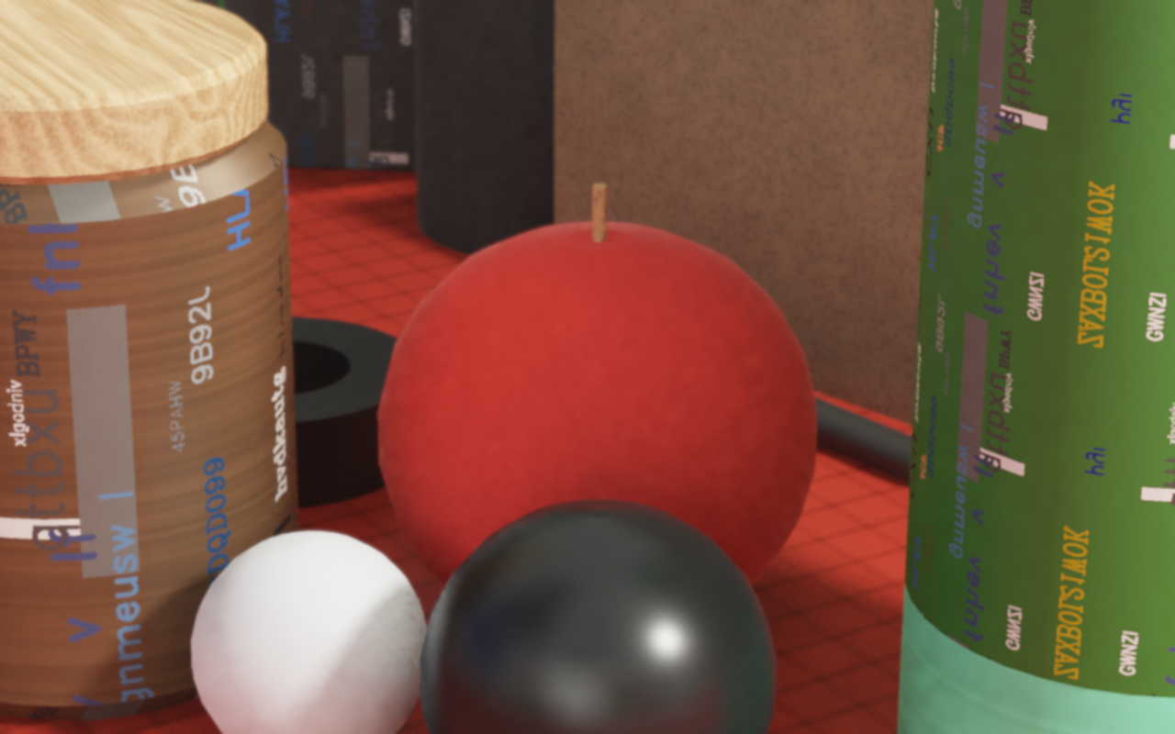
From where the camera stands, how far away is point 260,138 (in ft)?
1.677

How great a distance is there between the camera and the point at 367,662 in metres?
0.485

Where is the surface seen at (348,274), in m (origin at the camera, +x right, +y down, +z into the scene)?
(-0.059, -0.023, 0.733)

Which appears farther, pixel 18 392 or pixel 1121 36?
pixel 18 392

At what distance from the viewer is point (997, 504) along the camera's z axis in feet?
1.465

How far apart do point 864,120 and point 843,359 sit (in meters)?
0.055

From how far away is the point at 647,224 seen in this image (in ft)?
2.258

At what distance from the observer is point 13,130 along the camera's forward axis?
1.566 ft

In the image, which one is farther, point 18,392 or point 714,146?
point 714,146

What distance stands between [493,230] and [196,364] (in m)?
0.248

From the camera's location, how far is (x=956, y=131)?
43.8 centimetres

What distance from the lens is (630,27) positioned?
2.217 feet

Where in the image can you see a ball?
(309, 639)

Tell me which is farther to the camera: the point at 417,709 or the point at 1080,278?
the point at 417,709

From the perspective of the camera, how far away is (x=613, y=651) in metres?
0.447

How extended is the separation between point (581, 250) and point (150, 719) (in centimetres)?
11.2

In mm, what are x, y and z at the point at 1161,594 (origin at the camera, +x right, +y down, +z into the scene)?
(84, 33, 439)

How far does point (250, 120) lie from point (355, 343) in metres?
0.140
